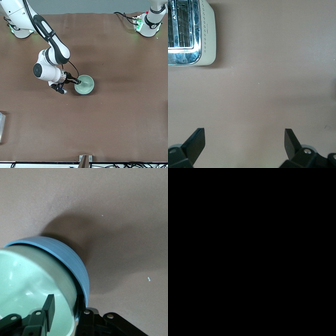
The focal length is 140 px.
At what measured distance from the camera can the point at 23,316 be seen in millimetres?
192

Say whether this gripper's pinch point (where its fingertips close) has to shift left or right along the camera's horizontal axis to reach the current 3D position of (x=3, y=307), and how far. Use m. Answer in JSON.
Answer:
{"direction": "left", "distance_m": 0.089}

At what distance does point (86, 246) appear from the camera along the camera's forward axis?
0.619 ft

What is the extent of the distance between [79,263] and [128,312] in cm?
13.3

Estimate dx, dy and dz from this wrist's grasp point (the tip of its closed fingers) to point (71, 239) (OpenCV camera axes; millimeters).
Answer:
(4, -78, 29)

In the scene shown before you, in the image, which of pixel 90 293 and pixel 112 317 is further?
pixel 90 293

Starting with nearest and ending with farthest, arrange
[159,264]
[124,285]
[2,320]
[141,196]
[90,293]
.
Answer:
1. [2,320]
2. [141,196]
3. [159,264]
4. [124,285]
5. [90,293]

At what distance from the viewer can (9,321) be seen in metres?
0.100

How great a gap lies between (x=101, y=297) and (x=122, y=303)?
0.110ft

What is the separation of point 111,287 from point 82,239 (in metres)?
0.087

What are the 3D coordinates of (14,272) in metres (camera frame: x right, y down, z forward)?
(-0.101, 0.030, 0.190)

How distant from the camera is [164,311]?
0.660ft

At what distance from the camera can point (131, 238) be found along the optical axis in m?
0.164

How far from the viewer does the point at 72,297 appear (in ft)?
0.452

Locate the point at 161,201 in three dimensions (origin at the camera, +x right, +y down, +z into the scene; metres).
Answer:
(0.075, -0.049, 0.137)

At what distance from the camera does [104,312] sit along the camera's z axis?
243 mm

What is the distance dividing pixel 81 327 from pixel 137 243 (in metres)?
0.116

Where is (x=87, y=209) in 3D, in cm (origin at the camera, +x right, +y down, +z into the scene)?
(0.4, -5.1, 16.4)

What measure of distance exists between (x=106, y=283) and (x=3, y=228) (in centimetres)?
19.4

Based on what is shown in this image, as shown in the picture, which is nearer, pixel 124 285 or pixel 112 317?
pixel 112 317

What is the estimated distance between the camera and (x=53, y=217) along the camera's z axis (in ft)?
0.598

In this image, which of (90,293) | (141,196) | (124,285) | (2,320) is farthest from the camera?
(90,293)

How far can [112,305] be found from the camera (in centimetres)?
23.0

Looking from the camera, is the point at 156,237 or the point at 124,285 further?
the point at 124,285

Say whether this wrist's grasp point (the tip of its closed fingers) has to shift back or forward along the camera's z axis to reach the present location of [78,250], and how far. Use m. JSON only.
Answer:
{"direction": "forward", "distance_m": 0.034}

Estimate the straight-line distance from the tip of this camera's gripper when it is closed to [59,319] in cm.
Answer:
4.2

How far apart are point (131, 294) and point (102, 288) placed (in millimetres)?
43
